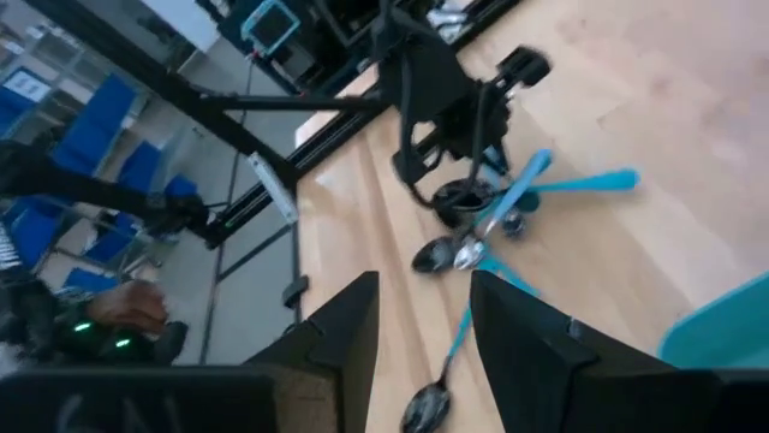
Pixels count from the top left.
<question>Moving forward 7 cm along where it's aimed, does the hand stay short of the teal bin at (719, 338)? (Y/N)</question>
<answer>Y</answer>
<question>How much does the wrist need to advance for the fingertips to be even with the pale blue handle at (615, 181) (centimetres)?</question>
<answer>Approximately 26.9 cm</answer>
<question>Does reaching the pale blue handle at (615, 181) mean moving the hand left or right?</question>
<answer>Right</answer>
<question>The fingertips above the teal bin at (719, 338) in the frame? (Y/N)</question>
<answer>Y</answer>
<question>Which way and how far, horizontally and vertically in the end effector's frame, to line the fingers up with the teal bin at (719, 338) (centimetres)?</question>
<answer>20.4 cm right / 10.4 cm down</answer>
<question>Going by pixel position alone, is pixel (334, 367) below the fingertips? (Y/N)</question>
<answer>Y</answer>
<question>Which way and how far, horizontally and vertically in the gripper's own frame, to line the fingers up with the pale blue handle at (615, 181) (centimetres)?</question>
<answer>21.1 cm right / 4.1 cm down</answer>
